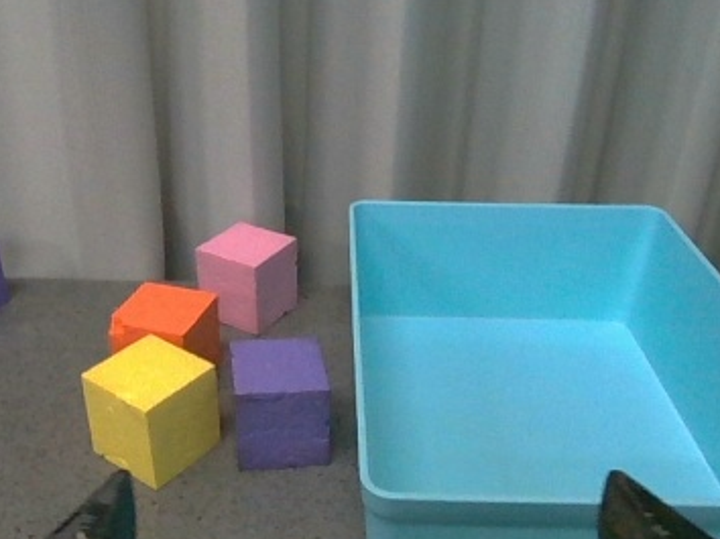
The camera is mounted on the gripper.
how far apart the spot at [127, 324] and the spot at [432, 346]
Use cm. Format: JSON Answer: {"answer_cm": 24}
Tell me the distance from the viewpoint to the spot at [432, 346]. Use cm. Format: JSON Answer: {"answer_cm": 64}
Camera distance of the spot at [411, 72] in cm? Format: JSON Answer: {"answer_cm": 67}
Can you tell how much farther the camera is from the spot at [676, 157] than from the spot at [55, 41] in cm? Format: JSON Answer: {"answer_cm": 10}
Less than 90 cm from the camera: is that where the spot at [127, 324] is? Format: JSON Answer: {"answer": true}
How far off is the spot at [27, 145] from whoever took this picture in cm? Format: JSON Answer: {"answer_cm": 67}
